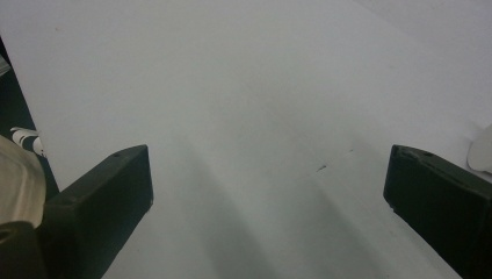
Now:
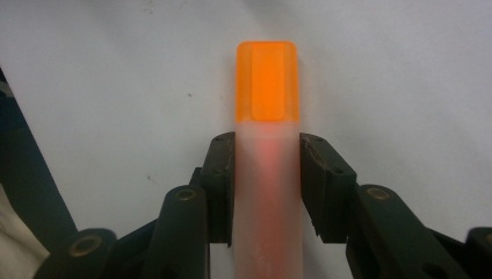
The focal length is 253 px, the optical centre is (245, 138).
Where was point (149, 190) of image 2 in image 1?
[59, 34]
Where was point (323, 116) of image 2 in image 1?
out of view
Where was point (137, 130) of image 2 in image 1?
[59, 12]
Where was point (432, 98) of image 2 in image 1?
out of view
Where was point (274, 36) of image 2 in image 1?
out of view
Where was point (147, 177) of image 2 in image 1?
[60, 29]
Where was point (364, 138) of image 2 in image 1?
[182, 0]
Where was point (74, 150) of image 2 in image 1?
[20, 23]
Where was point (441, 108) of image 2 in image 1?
out of view
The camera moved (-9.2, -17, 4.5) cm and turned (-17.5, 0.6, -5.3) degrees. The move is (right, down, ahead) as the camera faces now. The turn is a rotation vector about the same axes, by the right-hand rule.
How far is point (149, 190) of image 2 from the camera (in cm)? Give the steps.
Same point in image 1: (59, 34)
Lens distortion: small
With the camera's turn undone = (59, 34) rotated by (17.5, -0.6, 5.3) degrees = (30, -98)
Disparity in y = -98 − 190 = -288 px
Pixels from centre = -98 − 138 = -236 px
Depth = (focal length × move down − pixels from centre × move ahead) ÷ disparity = (253 × (-17) − (-236) × 4.5) ÷ (-288) = (-4301 − (-1062)) ÷ (-288) = -3239 ÷ (-288) = 11.2 cm
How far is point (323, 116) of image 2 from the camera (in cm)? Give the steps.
Same point in image 1: out of view, so can't triangulate
Depth ≈ 11.4 cm
